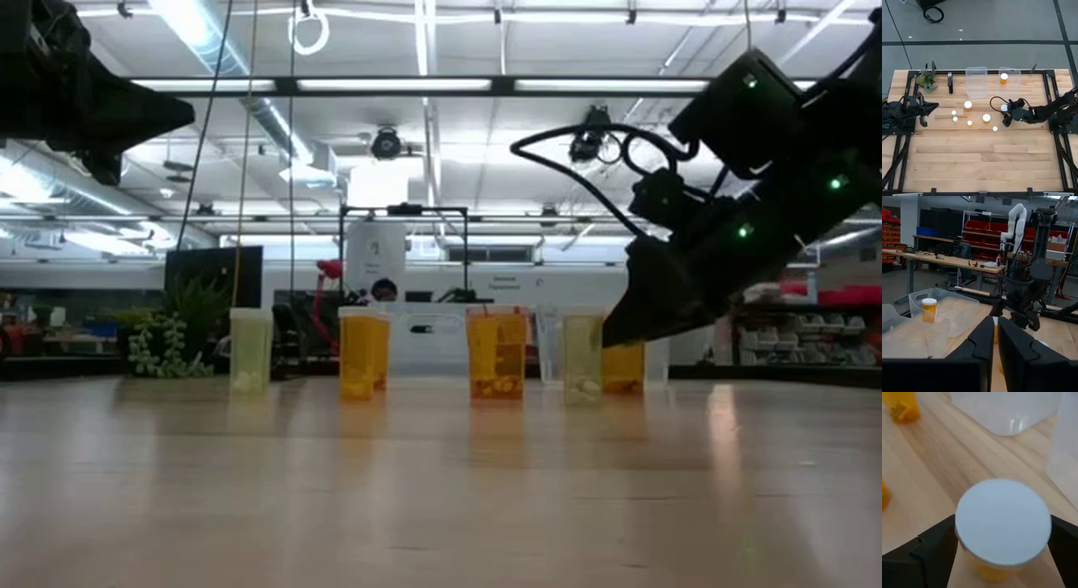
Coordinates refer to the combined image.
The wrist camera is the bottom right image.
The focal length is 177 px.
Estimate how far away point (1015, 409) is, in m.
0.257
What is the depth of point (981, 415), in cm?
24.4
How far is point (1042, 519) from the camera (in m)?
0.084
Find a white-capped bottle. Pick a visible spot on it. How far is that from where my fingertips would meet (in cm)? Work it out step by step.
Where the fingertips would meet: at (1004, 521), depth ≈ 10.9 cm
White-capped bottle: at (1002, 530), depth ≈ 8.0 cm
Forward = object depth - fingertip depth = 8.0 - 10.9 = -2.9 cm
Right of the fingertips ≈ -0.4 cm
Down from the fingertips ≈ -0.1 cm
Straight-line distance = √(forward² + right² + down²) = √((-2.9)² + (-0.4)² + (-0.1)²) = 2.9 cm
